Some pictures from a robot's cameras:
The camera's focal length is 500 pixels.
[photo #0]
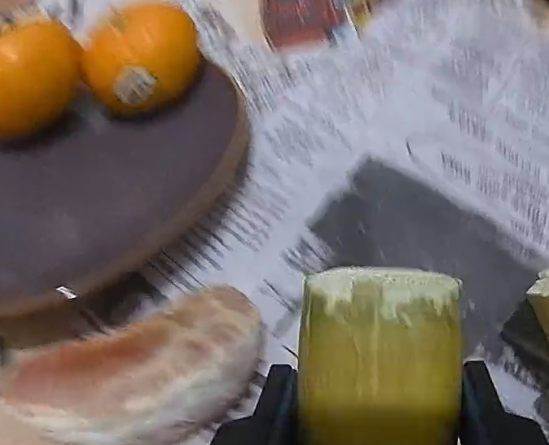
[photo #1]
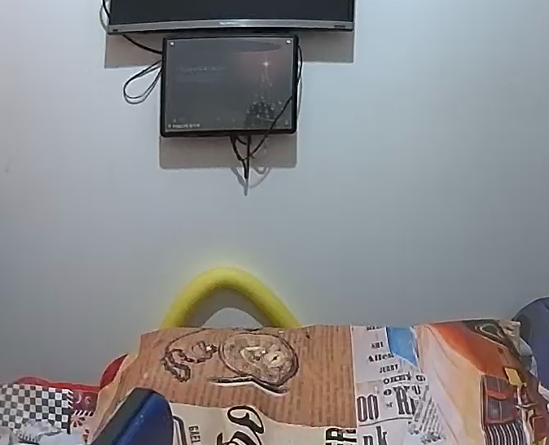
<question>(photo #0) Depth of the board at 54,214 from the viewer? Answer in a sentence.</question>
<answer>The camera is separated from the board at 54,214 by 21.4 centimetres.</answer>
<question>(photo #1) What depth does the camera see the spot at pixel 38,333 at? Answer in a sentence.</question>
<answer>The estimated depth of the spot at pixel 38,333 from the camera is 154.1 centimetres.</answer>
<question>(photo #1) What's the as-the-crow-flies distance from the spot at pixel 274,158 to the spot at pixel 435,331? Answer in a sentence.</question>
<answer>Measured point to point, the spot at pixel 274,158 and the spot at pixel 435,331 are 83.5 centimetres apart.</answer>
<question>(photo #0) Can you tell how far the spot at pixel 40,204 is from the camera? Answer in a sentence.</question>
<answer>In camera coordinates, the spot at pixel 40,204 has a depth of 21.9 centimetres.</answer>
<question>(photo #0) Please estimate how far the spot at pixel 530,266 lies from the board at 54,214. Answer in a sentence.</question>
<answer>The spot at pixel 530,266 and the board at 54,214 are 21.1 centimetres apart.</answer>
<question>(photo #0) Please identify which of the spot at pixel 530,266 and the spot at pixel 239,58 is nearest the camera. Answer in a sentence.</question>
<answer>In the depth comparison of the spot at pixel 530,266 and the spot at pixel 239,58, the closer one is the spot at pixel 530,266.</answer>
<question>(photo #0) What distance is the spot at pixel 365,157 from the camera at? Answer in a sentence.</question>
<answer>The camera is separated from the spot at pixel 365,157 by 22.7 centimetres.</answer>
